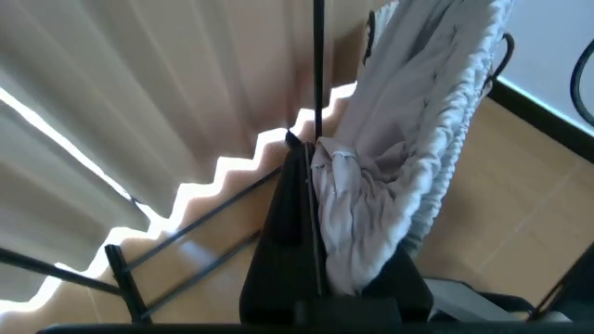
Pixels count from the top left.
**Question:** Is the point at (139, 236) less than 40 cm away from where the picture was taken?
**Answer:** nope

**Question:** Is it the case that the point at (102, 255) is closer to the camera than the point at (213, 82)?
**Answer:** nope

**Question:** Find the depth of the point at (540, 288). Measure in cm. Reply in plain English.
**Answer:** 87.3 cm or so.

